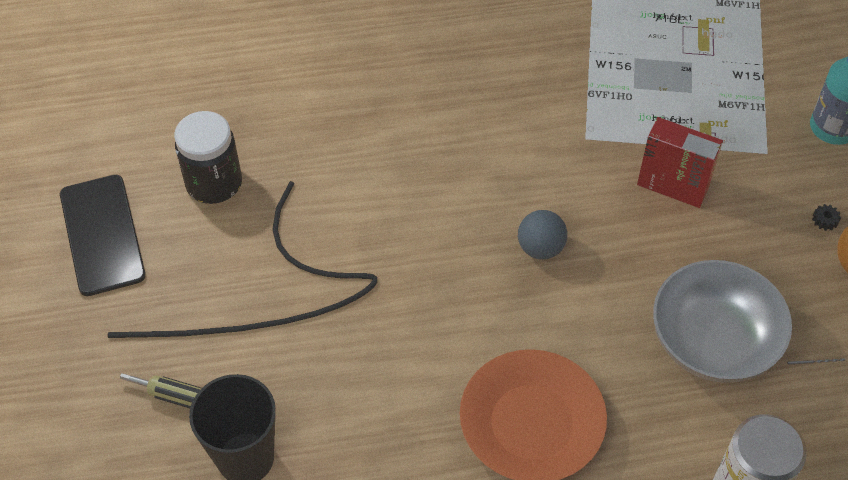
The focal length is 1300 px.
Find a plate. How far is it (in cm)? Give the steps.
Location: (533, 415)
Edge pixels: (460, 414), (606, 414)
Span in pixels = 606 - 460 = 146 px
Actual span ≈ 14.6 cm
Depth = focal length × actual span / span in pixels = 1300 × 14.6 / 146 = 130.0 cm
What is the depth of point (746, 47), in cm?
158.8
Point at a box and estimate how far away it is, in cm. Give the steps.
Location: (679, 162)
Edge pixels: (645, 150), (712, 174)
Span in pixels = √((712 - 645)² + (174 - 150)²) = 71 px
Actual span ≈ 7.6 cm
Depth = focal length × actual span / span in pixels = 1300 × 7.6 / 71 = 139.2 cm
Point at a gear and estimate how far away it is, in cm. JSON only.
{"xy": [825, 213], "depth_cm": 144.4}
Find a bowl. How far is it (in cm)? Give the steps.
Location: (722, 321)
Edge pixels: (654, 321), (791, 321)
Span in pixels = 791 - 654 = 137 px
Actual span ≈ 13.9 cm
Depth = focal length × actual span / span in pixels = 1300 × 13.9 / 137 = 131.9 cm
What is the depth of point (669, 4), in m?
1.628
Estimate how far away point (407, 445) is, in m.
1.297
